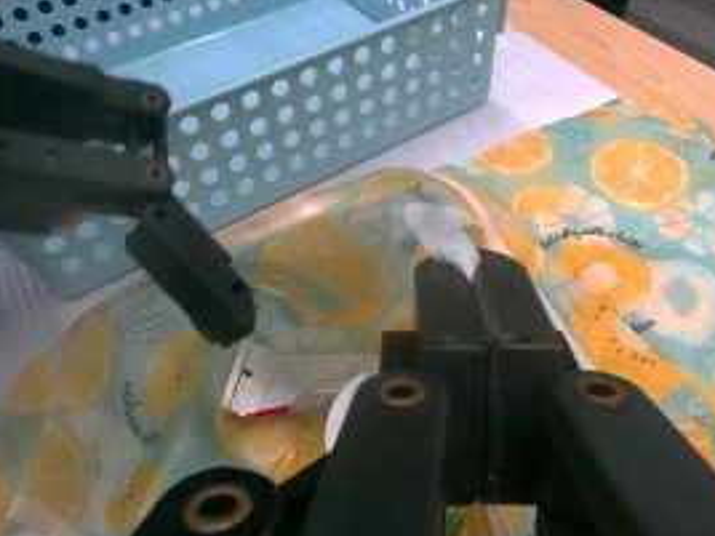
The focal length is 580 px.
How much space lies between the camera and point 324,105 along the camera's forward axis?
0.290 meters

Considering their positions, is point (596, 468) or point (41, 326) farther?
point (41, 326)

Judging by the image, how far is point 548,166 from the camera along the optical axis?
305mm

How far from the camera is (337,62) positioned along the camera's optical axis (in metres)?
0.276

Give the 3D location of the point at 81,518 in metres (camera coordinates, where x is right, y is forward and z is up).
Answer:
(-0.098, 0.217, -0.090)

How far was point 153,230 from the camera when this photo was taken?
152 millimetres

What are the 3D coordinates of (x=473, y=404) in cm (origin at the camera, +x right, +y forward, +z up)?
(1.6, 7.9, -1.9)

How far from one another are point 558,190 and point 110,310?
0.218m

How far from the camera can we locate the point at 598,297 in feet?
0.839

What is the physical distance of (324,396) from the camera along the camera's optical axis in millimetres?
232

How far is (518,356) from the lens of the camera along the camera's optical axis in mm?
77

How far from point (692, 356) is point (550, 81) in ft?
0.687

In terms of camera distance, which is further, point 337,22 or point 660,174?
point 337,22

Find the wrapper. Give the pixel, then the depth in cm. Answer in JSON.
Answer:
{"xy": [284, 380], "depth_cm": 23.8}

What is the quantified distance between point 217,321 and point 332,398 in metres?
0.087

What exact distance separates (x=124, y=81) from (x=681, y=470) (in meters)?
0.162

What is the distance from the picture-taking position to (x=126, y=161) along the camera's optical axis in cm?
15.5

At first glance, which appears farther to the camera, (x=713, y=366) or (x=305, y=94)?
(x=305, y=94)
